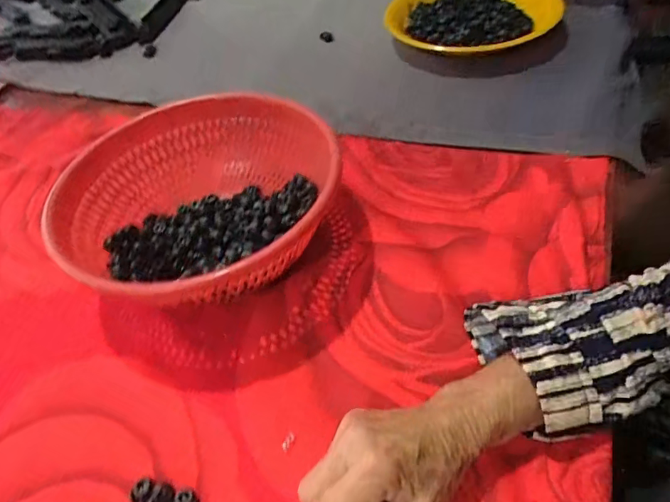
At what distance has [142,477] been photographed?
354 millimetres

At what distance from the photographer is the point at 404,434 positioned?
29.0 centimetres

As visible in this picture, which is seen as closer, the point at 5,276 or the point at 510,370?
the point at 510,370

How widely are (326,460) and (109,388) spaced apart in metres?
0.212

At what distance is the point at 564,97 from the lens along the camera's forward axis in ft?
2.346

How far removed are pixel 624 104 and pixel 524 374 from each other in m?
0.529

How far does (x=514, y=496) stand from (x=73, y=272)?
1.145 ft

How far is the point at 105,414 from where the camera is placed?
0.390 m

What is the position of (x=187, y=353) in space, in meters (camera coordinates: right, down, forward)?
(-0.125, 0.087, 0.414)

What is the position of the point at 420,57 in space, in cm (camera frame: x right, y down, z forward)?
(12.0, -27.0, 68.0)

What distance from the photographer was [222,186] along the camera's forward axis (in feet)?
1.814

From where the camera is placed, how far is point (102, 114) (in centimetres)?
65.4

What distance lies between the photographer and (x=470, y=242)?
461mm

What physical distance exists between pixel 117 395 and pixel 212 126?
0.284 meters

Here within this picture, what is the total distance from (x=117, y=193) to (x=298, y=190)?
7.26 inches

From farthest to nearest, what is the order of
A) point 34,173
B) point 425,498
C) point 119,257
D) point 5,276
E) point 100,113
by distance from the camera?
point 100,113, point 34,173, point 5,276, point 119,257, point 425,498

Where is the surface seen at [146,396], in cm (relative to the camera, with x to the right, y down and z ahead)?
(-15.3, 11.8, 39.5)

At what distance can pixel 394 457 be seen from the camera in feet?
0.910

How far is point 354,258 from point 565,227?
0.196 m

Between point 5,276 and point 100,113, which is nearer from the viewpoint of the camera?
point 5,276

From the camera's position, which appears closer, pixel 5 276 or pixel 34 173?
pixel 5 276

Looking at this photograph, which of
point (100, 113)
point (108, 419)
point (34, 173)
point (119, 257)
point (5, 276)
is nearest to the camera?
point (108, 419)

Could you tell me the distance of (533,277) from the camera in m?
0.429
